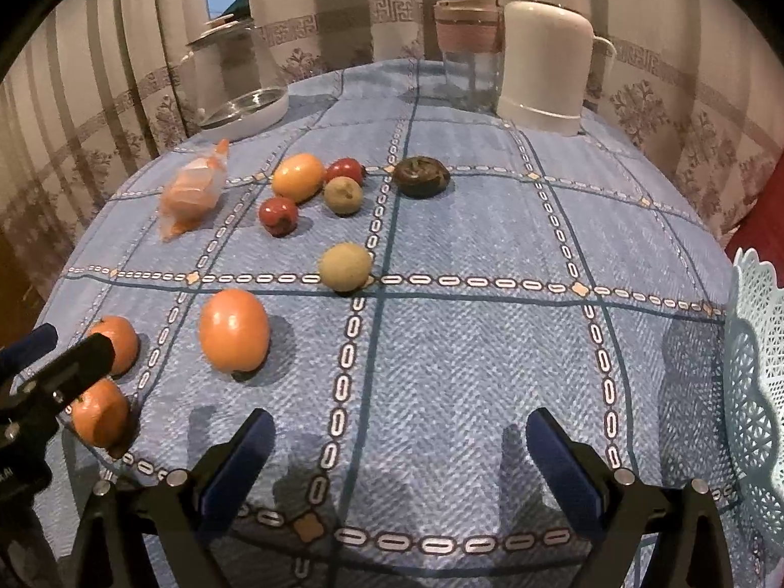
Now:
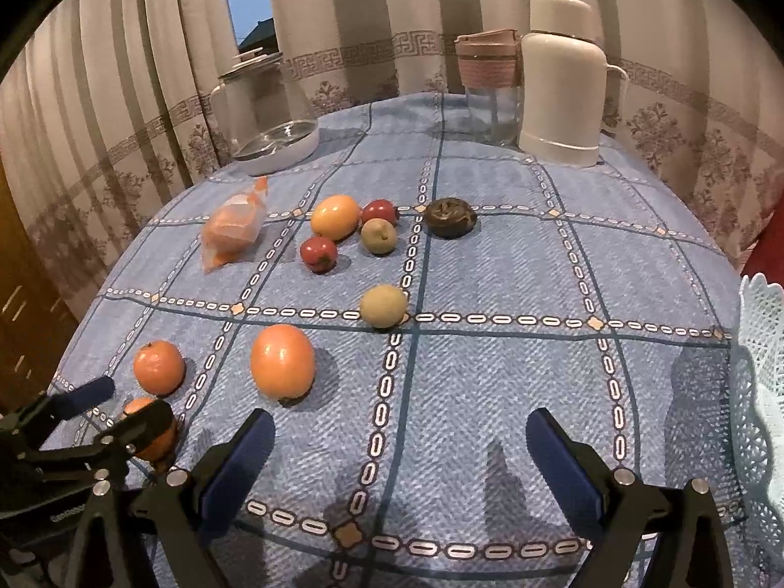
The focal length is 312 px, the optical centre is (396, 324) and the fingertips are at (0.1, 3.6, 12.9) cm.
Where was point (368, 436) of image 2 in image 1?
[328, 413]
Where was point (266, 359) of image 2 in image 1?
[216, 328]
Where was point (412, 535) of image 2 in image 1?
[380, 527]
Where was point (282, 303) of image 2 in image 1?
[239, 269]
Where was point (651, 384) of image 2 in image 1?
[642, 356]
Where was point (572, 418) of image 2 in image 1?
[559, 392]
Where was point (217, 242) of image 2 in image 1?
[175, 209]
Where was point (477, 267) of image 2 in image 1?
[450, 227]
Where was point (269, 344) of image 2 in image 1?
[218, 311]
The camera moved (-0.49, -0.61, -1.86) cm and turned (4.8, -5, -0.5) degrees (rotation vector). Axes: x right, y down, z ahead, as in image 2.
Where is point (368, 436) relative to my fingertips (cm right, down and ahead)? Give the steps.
Same point in image 1: (328, 413)
Lens distortion: too large to triangulate
Depth by eye ≈ 14.7 cm
Right of the camera ≈ -1.4 cm
Down from the camera ≈ 5.5 cm
From the fingertips = (right, down, depth) − fingertips = (-1.4, 5.5, 14.7) − (0.1, 3.6, 12.9) = (-1.5, 1.9, 1.8) cm
Is that point where the fingertips would close? no
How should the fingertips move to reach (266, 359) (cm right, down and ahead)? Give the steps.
Same point in image 1: (216, 328)
Lens distortion: too large to triangulate
Depth by eye ≈ 14.8 cm
Right of the camera ≈ -6.6 cm
Down from the camera ≈ 1.8 cm
From the fingertips = (right, down, depth) − fingertips = (-6.6, 1.8, 14.8) − (0.1, 3.6, 12.9) = (-6.7, -1.8, 1.9) cm
Is that point where the fingertips would close? no
